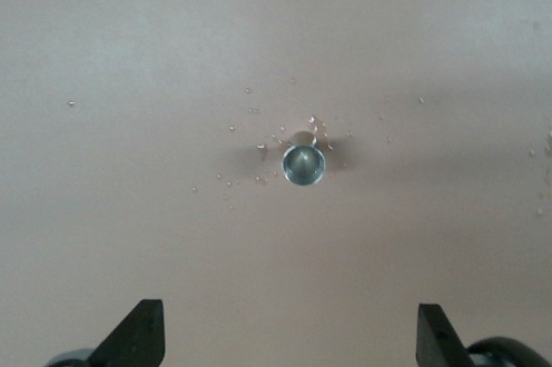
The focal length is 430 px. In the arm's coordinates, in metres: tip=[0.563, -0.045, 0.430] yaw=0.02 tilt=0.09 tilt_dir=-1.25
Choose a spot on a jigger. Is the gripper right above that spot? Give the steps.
Jigger: pixel (304, 165)
Spot straight below the gripper: (300, 166)
Offset right in the image ≈ 0.004 m
Offset up in the image ≈ 0.001 m
Image right, in the arm's axes = (cos(yaw), sin(yaw)) = (cos(0.02), sin(0.02)) = (1.000, 0.020)
Image up, in the arm's axes = (-sin(yaw), cos(yaw)) = (-0.020, 1.000)
Move = offset right · image right + offset up · image up = 0.004 · (1.000, 0.020) + 0.001 · (-0.020, 1.000) = (0.004, 0.001) m
New position = tip + move = (0.563, -0.045) + (0.004, 0.001) = (0.567, -0.044) m
Length of the move = √(0.004² + 0.001²) = 0.004 m
Lined up (within 0.02 m)? 0.004 < 0.02, so yes
